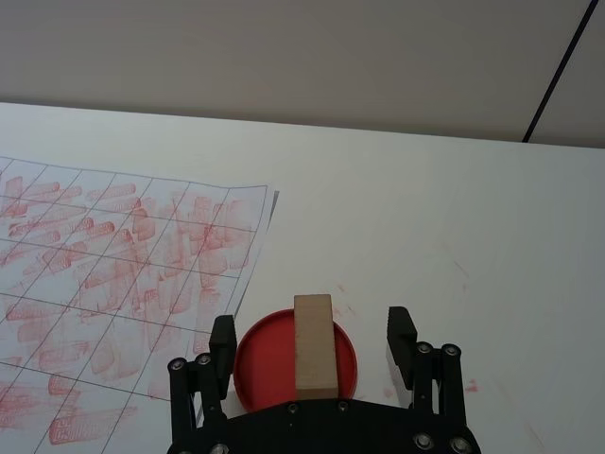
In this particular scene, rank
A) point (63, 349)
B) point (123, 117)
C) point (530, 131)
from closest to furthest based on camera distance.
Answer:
point (63, 349) → point (530, 131) → point (123, 117)

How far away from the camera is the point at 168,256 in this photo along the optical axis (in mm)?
252

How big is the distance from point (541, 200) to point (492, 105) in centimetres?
9.0

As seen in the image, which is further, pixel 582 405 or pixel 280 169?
pixel 280 169

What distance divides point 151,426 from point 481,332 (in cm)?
18.3

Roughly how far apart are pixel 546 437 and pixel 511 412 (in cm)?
1.6

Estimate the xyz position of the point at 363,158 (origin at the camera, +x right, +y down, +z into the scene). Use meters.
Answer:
(0.050, -0.055, 0.297)

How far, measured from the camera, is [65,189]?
0.969 ft

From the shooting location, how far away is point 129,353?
0.688ft

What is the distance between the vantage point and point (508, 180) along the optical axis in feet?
0.905

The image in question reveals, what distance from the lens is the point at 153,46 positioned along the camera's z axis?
0.328 m

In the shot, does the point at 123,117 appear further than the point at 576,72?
Yes

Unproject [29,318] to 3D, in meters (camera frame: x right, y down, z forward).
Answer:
(-0.166, 0.056, 0.225)

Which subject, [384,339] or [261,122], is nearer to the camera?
[384,339]

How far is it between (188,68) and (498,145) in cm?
27.5

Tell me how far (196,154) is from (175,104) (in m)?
0.090

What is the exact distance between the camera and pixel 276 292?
0.761ft

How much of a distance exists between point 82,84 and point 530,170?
41.7cm

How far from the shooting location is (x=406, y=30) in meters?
0.272

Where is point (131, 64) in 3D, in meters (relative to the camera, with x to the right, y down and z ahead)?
(-0.159, -0.152, 0.346)

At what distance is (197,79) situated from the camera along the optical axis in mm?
345

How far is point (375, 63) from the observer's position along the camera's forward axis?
297 mm

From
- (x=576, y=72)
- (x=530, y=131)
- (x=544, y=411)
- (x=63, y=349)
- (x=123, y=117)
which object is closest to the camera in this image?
(x=544, y=411)
